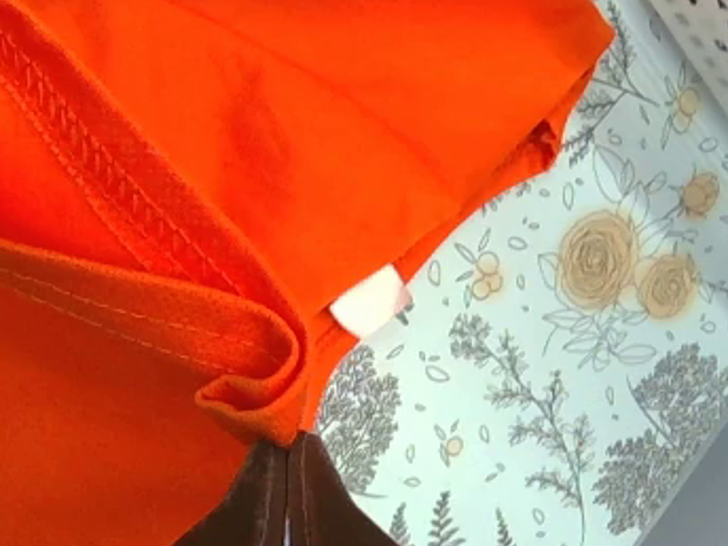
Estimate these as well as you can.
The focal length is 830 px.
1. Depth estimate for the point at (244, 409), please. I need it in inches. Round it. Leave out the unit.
6
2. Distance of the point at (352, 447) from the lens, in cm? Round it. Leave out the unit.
30
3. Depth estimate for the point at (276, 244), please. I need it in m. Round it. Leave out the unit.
0.26
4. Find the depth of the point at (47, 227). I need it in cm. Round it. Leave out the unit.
16
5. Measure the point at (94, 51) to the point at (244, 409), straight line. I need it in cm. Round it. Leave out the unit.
13
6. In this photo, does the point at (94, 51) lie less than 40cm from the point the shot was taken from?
Yes.
